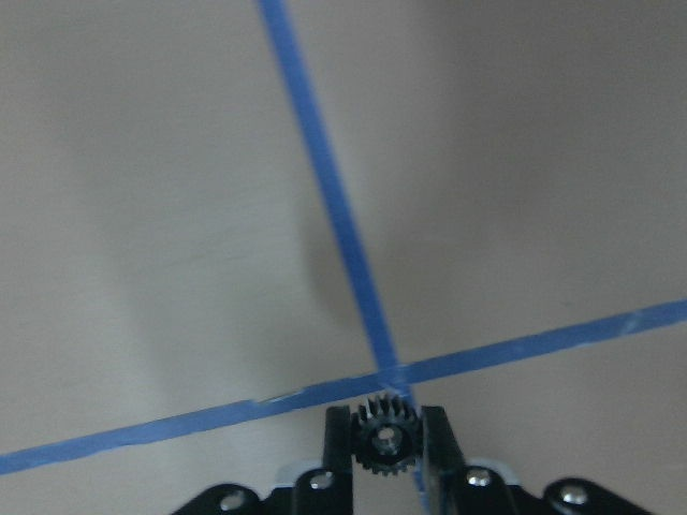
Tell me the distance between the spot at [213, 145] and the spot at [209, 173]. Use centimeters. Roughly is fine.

1 centimetre.

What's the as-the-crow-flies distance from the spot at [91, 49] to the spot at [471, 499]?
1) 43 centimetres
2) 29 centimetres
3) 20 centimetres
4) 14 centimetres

3) 20 centimetres

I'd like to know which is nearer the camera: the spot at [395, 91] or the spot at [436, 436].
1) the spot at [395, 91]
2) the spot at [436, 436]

2) the spot at [436, 436]

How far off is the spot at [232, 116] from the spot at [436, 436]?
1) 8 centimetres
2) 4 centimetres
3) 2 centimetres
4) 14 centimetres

4) 14 centimetres

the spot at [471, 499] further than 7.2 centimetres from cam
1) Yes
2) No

1) Yes

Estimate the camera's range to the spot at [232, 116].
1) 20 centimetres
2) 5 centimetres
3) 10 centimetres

1) 20 centimetres

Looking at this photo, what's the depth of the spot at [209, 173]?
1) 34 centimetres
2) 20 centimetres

2) 20 centimetres

